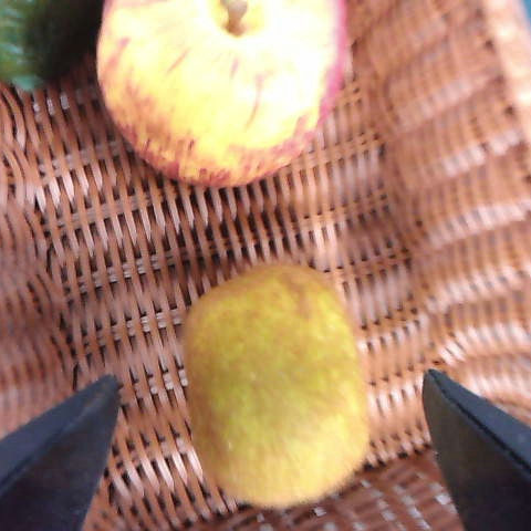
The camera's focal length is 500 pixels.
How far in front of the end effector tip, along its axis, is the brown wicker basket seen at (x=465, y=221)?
About 60 mm along the axis.
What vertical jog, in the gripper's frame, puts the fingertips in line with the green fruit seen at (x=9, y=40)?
It's 81 mm up in the gripper's frame.
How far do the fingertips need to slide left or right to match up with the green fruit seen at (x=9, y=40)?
Probably 78 mm left.
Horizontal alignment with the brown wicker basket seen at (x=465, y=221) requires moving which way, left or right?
The brown wicker basket seen at (x=465, y=221)? right.
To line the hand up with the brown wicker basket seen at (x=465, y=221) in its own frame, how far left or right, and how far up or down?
Go 64 mm right and 25 mm up.
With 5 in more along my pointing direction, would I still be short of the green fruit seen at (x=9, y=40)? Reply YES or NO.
NO
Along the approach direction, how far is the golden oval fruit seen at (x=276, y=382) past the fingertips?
Estimated 15 mm.
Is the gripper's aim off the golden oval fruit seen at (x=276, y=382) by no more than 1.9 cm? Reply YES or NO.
YES
